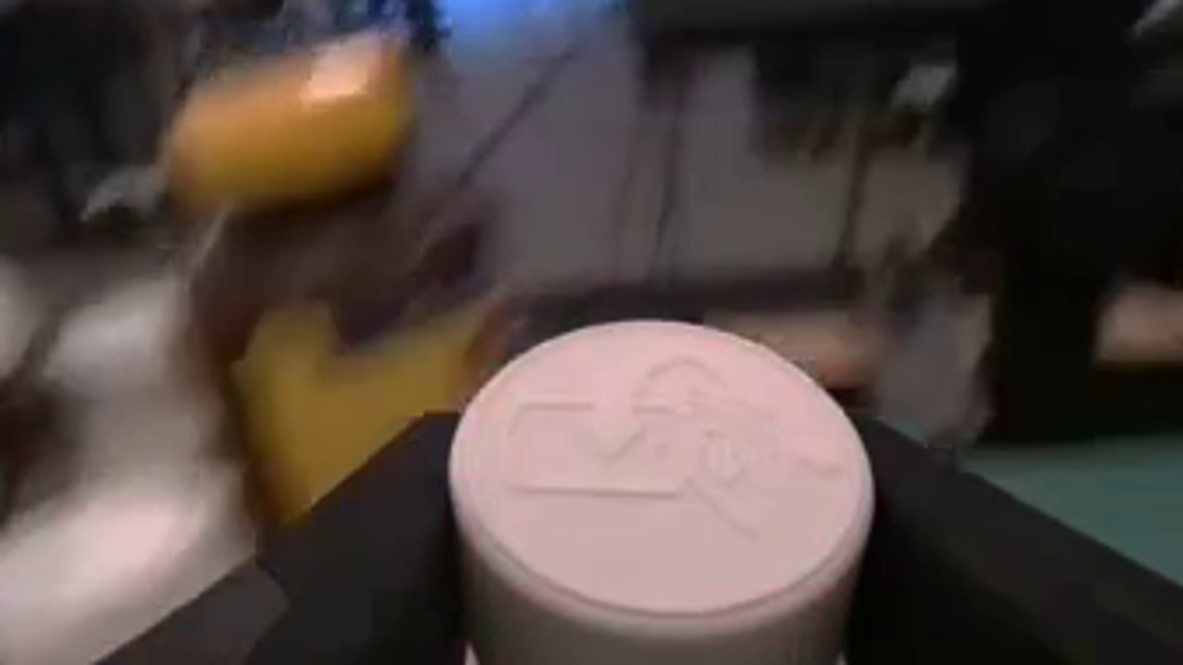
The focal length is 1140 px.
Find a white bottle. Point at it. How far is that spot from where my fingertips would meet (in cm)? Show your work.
Where the fingertips would meet: pixel (651, 471), depth ≈ 11.0 cm
White bottle: pixel (656, 575), depth ≈ 8.2 cm
Ahead = object depth - fingertip depth = 8.2 - 11.0 = -2.8 cm
Right of the fingertips ≈ -0.2 cm
Down from the fingertips ≈ 0.3 cm
Straight-line distance = sqrt(ahead^2 + right^2 + down^2) = sqrt((-2.8)^2 + (-0.2)^2 + 0.3^2) = 2.8 cm
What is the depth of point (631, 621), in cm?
8.0
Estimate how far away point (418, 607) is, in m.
0.078
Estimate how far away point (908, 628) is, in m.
0.083
